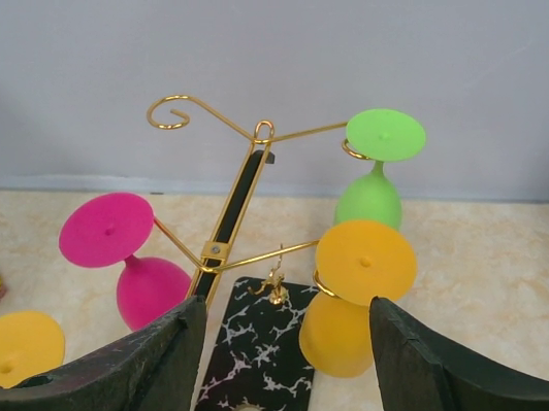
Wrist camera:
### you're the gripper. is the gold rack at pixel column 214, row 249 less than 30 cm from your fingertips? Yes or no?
Yes

